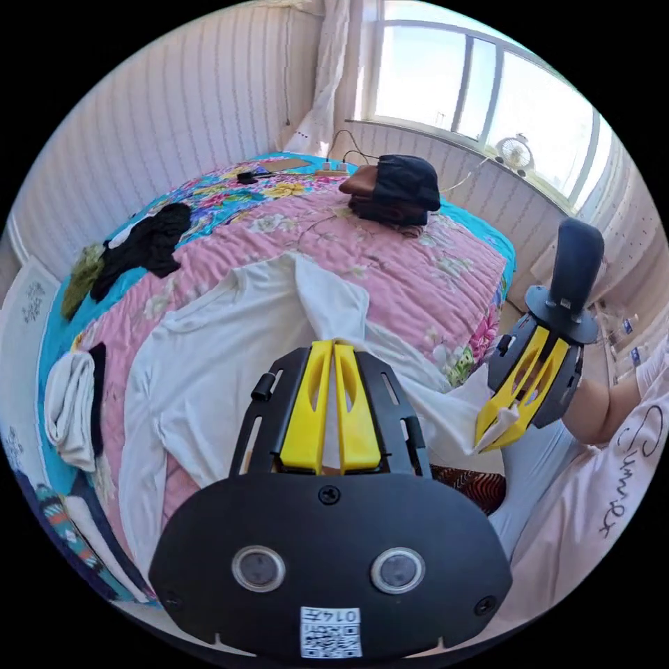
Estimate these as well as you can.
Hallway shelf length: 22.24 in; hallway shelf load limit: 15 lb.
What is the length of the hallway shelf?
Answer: 22.24 in
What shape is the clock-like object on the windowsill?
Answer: Round
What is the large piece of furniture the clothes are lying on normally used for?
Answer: Sleeping on
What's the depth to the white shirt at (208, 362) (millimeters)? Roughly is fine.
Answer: 380 mm
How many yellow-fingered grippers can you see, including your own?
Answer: There are two yellow-fingered grippers.
